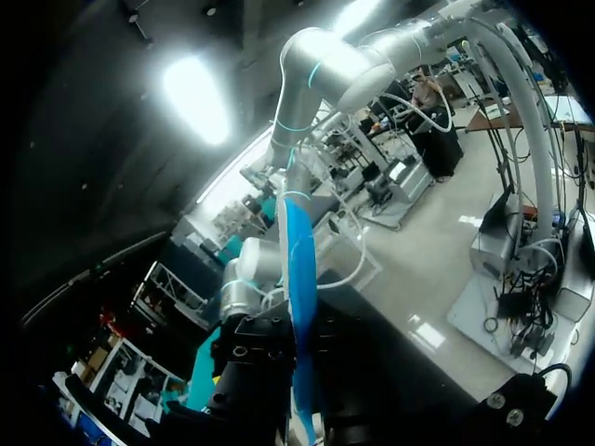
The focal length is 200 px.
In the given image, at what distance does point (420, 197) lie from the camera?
1.771 metres

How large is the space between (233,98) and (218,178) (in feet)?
9.311

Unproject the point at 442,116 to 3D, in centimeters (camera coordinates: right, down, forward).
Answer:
(147.7, -119.8, 143.1)

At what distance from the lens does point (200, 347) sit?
0.670m

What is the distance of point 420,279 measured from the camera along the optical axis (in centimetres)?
116.6

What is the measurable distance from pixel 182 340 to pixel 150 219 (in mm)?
3239

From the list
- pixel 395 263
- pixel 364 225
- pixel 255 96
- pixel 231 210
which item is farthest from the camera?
pixel 231 210

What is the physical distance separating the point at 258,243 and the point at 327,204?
3.334 ft

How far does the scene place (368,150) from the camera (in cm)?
186.6

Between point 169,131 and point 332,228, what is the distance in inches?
132.63

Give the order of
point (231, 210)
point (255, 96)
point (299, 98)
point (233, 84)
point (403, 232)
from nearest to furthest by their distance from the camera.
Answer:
point (299, 98) → point (403, 232) → point (233, 84) → point (255, 96) → point (231, 210)

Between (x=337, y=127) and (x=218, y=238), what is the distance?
18.065 feet

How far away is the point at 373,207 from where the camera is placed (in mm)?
2242

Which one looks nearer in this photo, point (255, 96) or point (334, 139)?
point (334, 139)

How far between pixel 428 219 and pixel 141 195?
5.138 meters

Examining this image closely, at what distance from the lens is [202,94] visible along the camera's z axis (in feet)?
6.317

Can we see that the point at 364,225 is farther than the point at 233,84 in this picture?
No

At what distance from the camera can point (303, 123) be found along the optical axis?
1.384 feet

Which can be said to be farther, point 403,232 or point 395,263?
point 403,232

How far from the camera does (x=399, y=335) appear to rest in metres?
0.334

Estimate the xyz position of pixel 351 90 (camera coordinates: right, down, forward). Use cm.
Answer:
(7.5, -21.5, 24.3)

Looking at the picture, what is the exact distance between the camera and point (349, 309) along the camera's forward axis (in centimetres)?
51.2

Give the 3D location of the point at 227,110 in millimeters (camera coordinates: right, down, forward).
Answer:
(-1594, -2494, 3330)
